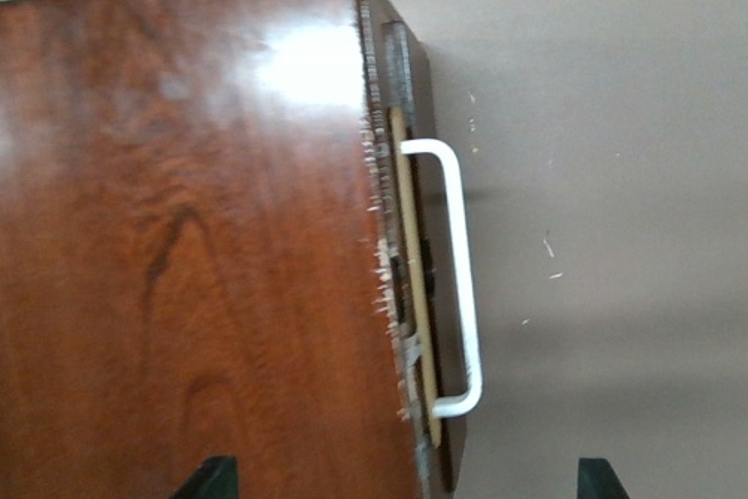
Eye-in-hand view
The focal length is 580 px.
Camera view: the smooth white handle left or right of the gripper? -> My answer: right.
Along the gripper's axis, how far is the smooth white handle ahead of the jaws? -> Roughly 0.180 m ahead of the tips.
